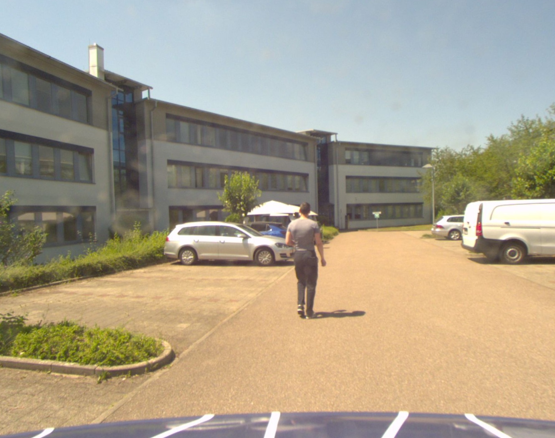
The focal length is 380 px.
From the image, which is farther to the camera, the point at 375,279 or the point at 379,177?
the point at 379,177

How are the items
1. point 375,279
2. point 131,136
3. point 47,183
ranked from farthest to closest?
point 131,136, point 47,183, point 375,279

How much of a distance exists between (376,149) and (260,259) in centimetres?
3630

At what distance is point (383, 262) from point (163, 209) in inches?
676

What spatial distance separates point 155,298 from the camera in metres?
8.14

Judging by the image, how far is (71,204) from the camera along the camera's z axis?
1936 centimetres

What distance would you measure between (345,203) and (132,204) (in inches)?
982

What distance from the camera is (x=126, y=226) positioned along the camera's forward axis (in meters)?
20.3

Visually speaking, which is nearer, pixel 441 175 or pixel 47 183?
pixel 47 183

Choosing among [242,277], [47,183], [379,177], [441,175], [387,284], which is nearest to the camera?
[387,284]

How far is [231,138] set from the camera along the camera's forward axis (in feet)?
102

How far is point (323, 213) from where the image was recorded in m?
41.3

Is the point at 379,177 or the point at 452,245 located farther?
the point at 379,177

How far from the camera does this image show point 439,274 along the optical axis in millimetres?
10397

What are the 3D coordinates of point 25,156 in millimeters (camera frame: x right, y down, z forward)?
(-11429, -2857, 17159)

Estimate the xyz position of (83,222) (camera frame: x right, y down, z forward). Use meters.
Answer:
(-10.46, 0.20, 20.41)

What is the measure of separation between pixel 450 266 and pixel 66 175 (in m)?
18.9

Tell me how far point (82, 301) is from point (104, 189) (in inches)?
609

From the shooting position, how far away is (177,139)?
88.2 feet

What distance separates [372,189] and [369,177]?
1.71 meters

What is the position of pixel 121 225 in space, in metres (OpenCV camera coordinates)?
(-8.43, 0.36, 20.40)

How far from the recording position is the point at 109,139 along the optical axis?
22.1m

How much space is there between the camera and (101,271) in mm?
10670
